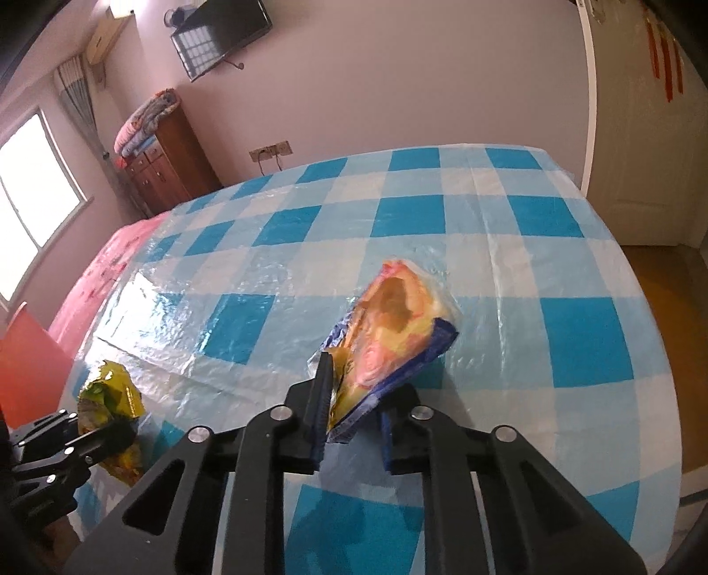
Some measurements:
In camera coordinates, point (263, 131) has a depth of 1385 mm.
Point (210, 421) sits 133 mm from the camera.
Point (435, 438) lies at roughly 66 mm from the camera.
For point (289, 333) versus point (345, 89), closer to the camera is point (289, 333).
